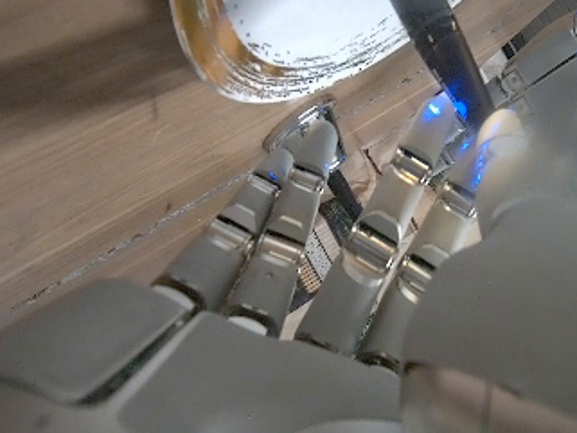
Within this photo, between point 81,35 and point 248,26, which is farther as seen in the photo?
point 248,26

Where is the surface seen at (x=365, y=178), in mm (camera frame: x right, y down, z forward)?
(150, -64, 745)

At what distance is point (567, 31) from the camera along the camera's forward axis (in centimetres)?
26.4

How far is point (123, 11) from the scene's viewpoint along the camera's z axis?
5.52 inches

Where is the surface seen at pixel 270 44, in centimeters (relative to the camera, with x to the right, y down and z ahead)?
(-0.7, -7.4, 19.6)

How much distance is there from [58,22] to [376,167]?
674mm

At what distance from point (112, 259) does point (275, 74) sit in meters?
0.245

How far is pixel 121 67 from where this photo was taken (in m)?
0.164

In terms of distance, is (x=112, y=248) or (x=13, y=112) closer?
(x=13, y=112)

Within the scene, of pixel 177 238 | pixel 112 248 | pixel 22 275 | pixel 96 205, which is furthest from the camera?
pixel 177 238

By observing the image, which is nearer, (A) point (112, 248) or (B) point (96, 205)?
(B) point (96, 205)

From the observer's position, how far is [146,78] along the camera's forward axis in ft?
0.587

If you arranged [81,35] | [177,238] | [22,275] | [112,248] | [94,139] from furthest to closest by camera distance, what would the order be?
1. [177,238]
2. [112,248]
3. [22,275]
4. [94,139]
5. [81,35]

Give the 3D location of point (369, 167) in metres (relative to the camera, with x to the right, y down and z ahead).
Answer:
(0.159, -0.084, 0.756)

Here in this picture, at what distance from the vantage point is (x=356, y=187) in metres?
0.736

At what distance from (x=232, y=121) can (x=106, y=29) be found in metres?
0.131

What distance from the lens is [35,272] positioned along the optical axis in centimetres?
29.6

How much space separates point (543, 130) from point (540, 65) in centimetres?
5.1

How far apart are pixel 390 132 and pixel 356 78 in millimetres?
461

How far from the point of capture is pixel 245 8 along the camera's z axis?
162mm

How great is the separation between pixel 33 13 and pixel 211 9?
0.050 meters

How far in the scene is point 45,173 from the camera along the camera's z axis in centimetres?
19.6

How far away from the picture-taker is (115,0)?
0.443 ft
